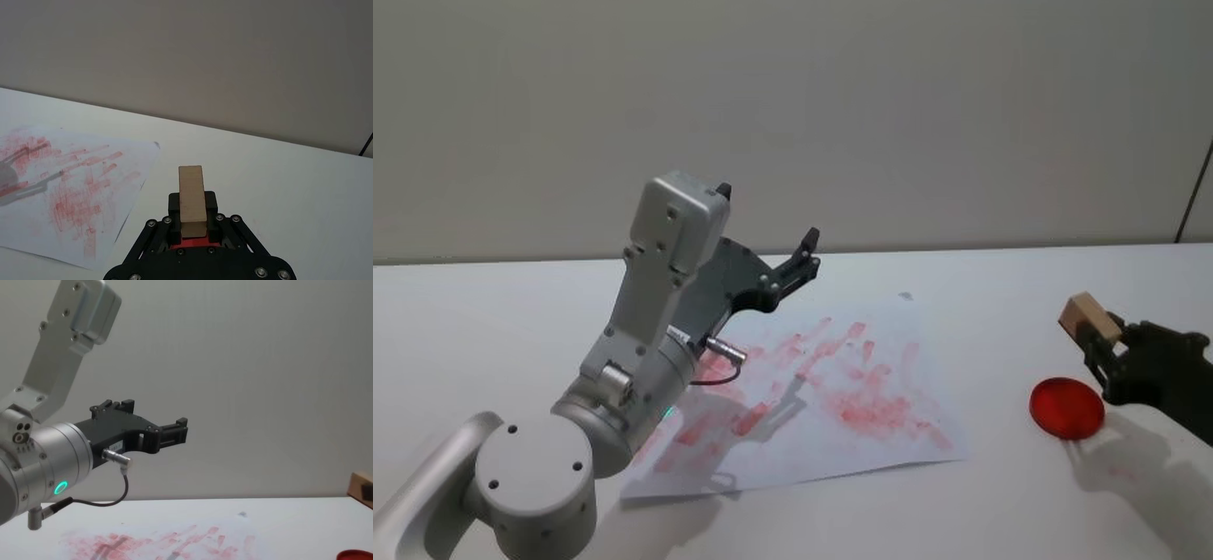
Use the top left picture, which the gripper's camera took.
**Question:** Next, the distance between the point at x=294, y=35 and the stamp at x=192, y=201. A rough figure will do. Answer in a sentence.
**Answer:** It's about 25 centimeters.

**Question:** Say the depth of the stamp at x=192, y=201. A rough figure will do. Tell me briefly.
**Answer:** Looks like 16 centimeters.

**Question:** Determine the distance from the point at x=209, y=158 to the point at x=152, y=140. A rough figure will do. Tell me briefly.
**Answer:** About 11 centimeters.

